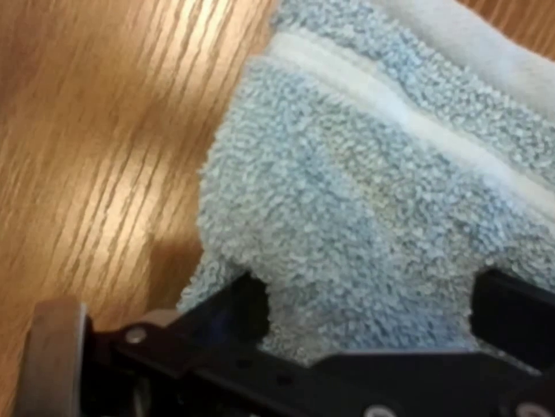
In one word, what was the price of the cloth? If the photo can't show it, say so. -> Unknown
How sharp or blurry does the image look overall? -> The image is somewhat soft and blurry, especially around the edges.
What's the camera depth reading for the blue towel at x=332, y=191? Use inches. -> 5.1
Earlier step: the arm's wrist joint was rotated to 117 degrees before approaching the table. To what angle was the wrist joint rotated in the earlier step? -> 117 degrees
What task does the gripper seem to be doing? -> Grasping or folding a towel
